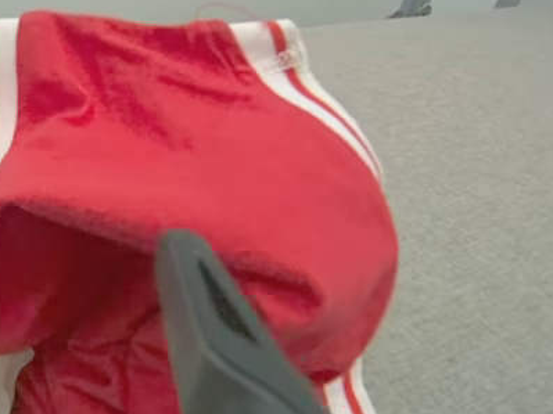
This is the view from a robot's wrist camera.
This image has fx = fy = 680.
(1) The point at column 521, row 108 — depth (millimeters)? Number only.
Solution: 554
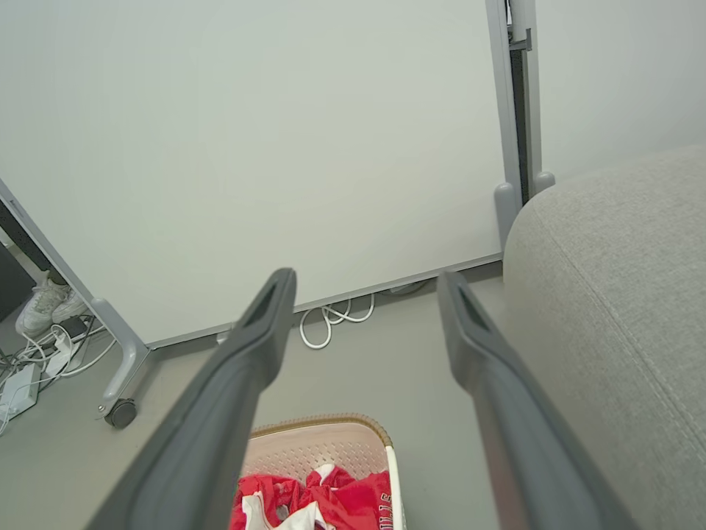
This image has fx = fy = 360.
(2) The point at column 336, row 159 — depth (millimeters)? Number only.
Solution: 679
